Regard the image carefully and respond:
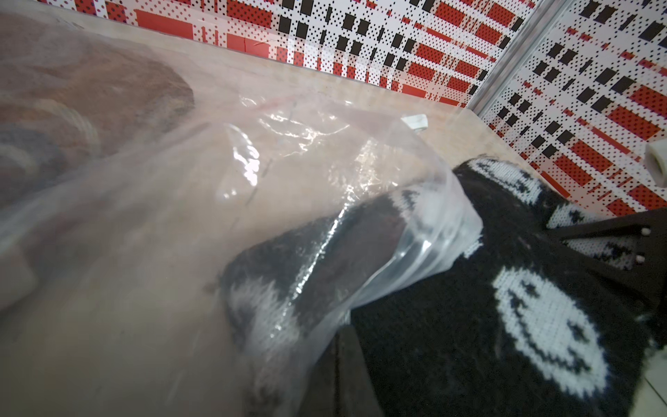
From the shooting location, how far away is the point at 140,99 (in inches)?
5.96

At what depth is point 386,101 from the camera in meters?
0.425

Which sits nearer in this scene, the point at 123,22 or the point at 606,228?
the point at 606,228

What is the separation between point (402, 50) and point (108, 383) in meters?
0.593

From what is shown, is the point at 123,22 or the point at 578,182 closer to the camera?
the point at 123,22

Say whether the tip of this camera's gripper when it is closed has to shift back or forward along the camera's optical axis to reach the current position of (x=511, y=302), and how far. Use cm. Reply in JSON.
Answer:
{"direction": "forward", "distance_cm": 3.4}

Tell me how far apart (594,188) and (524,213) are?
43.7cm

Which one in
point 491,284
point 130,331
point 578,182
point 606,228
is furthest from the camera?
point 578,182

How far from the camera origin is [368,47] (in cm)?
46.9

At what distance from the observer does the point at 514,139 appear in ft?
1.875

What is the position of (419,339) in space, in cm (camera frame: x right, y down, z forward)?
(4.1, 6.1, 11.3)

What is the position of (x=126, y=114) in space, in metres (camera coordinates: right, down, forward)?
(-0.126, -0.052, 0.141)

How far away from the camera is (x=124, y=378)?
0.104 metres

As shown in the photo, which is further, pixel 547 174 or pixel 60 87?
pixel 547 174

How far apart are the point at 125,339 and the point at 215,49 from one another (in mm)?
363

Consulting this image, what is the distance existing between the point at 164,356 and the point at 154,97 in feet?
0.499

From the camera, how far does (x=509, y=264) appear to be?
0.475ft

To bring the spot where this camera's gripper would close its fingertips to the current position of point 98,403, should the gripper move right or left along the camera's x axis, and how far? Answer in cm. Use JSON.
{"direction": "left", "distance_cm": 9.8}

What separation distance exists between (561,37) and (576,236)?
535 mm

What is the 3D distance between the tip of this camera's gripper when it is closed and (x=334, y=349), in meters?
0.018

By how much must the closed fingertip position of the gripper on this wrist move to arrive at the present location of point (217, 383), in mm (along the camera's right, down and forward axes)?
(-57, 30, 18)

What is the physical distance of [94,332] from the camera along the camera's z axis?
10.9 centimetres

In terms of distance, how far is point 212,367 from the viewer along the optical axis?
0.381ft

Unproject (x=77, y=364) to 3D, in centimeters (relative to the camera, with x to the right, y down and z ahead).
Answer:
(-11.2, 6.5, 10.1)

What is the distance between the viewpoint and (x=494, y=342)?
116 millimetres

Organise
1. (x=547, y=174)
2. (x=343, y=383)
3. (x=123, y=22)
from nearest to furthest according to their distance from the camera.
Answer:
1. (x=343, y=383)
2. (x=123, y=22)
3. (x=547, y=174)

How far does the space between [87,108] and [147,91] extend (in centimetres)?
4.1
